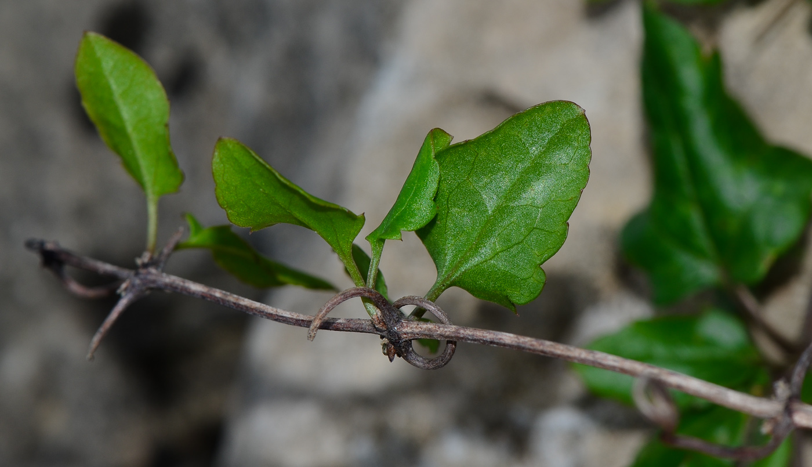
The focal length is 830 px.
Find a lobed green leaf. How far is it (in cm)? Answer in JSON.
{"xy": [508, 203], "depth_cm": 10.7}
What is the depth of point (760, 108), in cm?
18.5
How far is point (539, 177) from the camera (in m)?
0.105
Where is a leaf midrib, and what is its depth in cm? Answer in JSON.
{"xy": [497, 206], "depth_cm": 10.7}
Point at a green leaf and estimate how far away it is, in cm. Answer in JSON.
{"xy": [129, 115], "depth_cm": 12.7}
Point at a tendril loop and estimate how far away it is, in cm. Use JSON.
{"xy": [391, 324], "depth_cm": 10.3}
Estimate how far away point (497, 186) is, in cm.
10.6
